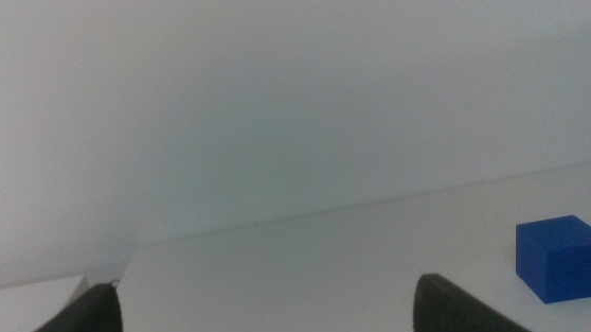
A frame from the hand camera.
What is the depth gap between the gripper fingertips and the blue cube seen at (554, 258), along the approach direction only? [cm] 23.0 centimetres
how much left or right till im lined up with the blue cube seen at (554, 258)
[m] right by 0.234 metres
